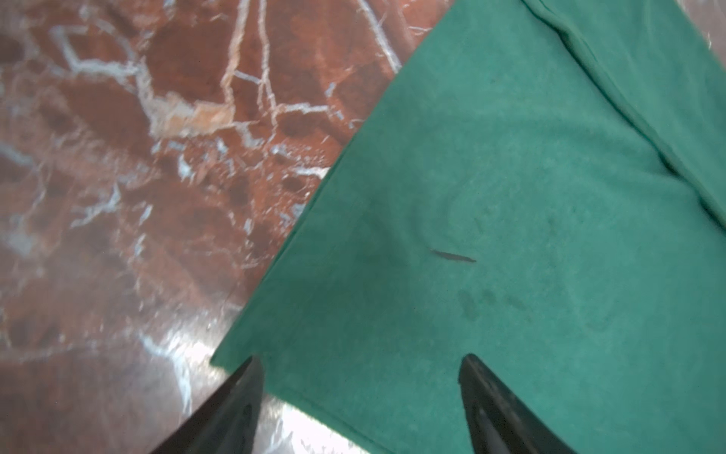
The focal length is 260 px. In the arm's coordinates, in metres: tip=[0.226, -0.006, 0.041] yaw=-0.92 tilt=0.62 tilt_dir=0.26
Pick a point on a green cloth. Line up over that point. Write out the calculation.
Green cloth: at (500, 163)
Spot straight below the gripper: (340, 341)
Offset right in the picture ≈ 0.101 m
Offset up in the picture ≈ 0.094 m
Picture right, in the arm's axes = (cos(yaw), sin(yaw)) = (cos(-0.92), sin(-0.92)) = (0.606, -0.796)
Picture up, in the arm's axes = (-sin(yaw), cos(yaw)) = (0.796, 0.606)
Move = offset right × picture right + offset up × picture up = 0.101 × (0.606, -0.796) + 0.094 × (0.796, 0.606) = (0.136, -0.023) m
Target = tip + move = (0.226, -0.006) + (0.136, -0.023) = (0.362, -0.029) m
Distance to move = √(0.136² + (-0.023)²) = 0.138 m
Lined up before the move (within 0.02 m)? 0.138 ≥ 0.02, so no
